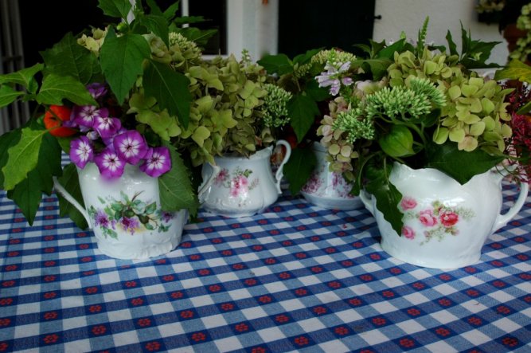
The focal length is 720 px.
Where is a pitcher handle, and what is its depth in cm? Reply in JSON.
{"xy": [282, 164], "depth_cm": 87.9}
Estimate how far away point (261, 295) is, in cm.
68.4
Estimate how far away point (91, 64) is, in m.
0.691
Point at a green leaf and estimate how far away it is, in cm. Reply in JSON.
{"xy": [460, 161], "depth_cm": 70.0}
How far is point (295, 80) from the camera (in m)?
0.868
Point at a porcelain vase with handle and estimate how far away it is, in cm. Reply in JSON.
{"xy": [126, 213], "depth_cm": 73.1}
